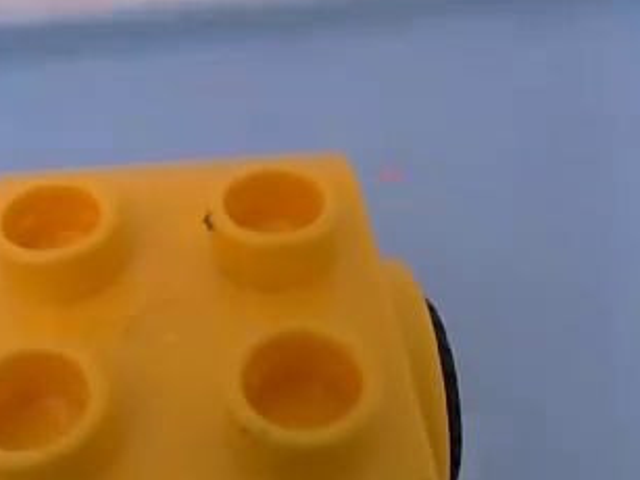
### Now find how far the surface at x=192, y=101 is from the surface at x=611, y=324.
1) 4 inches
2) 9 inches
1)

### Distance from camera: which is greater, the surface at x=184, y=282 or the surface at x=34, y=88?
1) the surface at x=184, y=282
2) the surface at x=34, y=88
2)

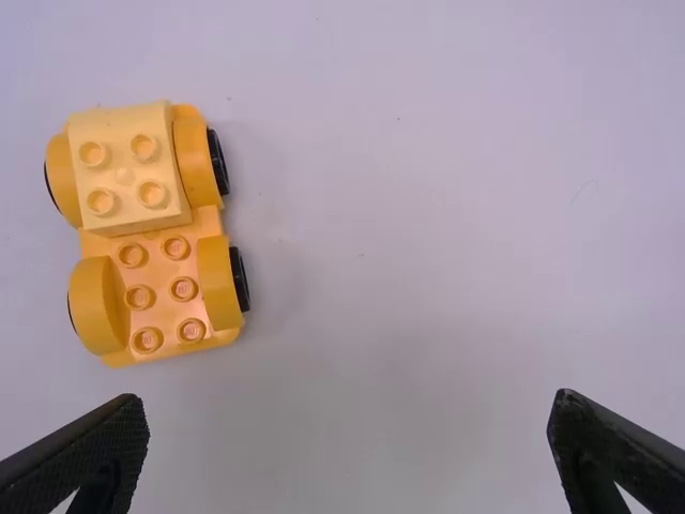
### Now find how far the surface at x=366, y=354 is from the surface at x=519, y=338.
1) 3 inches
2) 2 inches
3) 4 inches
1)

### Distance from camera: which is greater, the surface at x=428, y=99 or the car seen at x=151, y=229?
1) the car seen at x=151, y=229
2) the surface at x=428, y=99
2)

